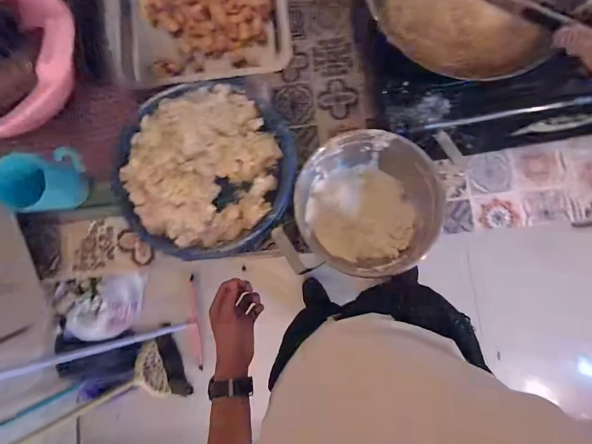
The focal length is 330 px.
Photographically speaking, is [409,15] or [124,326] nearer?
[409,15]

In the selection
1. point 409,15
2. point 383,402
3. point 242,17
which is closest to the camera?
point 383,402

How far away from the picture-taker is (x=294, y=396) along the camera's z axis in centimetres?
37.0

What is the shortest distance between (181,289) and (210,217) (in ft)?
3.433

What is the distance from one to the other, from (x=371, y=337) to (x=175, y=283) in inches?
50.62

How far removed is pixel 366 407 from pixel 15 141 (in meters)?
0.653

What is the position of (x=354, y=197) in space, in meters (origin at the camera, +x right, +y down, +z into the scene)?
(0.116, -0.049, 0.646)

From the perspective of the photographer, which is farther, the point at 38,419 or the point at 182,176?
the point at 38,419

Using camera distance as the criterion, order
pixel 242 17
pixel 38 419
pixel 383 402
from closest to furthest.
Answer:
pixel 383 402 < pixel 242 17 < pixel 38 419

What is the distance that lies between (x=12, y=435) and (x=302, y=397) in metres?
1.308

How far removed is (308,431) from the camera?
1.177 ft

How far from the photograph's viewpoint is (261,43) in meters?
0.648

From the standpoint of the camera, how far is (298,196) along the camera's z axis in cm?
59.7

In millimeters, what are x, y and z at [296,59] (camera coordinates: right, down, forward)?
(0, -365, 734)

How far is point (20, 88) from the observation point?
1.829 ft

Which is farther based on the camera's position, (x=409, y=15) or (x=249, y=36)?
(x=249, y=36)

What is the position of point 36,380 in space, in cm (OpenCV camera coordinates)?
(-104.9, 64.3, 133.3)

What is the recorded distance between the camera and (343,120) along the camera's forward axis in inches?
28.94

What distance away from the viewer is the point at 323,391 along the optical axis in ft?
1.226

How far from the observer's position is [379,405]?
0.361m

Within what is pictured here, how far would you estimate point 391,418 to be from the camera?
35.4 centimetres

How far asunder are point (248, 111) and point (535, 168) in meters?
0.615

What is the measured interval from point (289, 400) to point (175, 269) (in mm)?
1236
